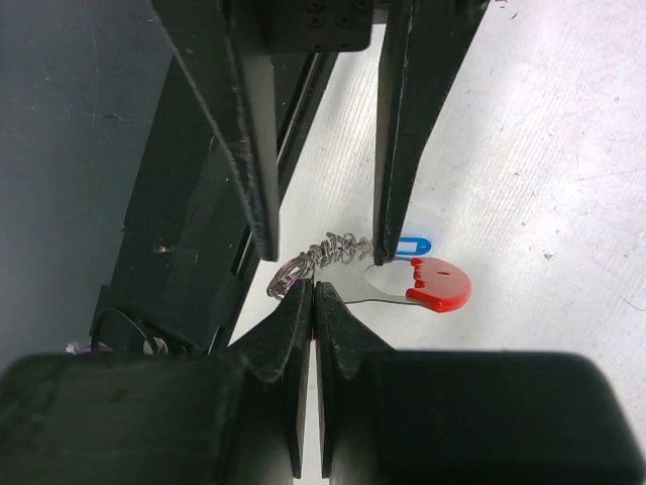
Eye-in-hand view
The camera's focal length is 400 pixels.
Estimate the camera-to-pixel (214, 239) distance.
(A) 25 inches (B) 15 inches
B
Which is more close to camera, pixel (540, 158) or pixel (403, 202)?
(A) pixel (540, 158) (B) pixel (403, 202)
B
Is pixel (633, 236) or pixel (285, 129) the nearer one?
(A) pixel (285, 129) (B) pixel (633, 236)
B
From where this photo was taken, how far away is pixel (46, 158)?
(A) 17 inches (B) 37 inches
A
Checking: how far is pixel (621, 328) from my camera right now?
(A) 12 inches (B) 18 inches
A
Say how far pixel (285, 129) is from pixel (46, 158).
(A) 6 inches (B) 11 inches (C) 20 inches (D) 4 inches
B
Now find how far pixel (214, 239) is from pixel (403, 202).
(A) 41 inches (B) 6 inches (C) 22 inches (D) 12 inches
D
